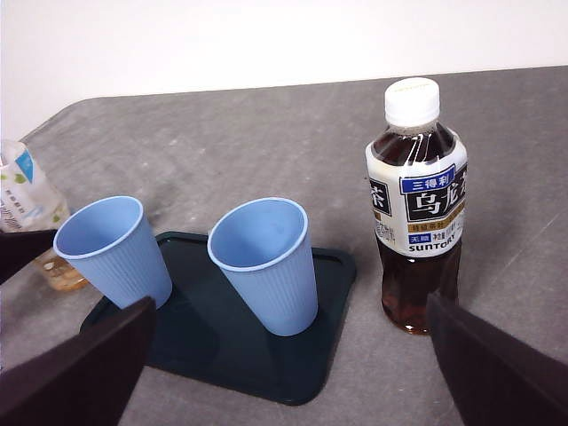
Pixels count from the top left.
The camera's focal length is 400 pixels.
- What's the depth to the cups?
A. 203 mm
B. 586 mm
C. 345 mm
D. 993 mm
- C.
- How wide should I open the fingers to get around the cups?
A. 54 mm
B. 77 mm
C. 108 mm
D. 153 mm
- B.
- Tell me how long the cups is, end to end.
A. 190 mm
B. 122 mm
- B.
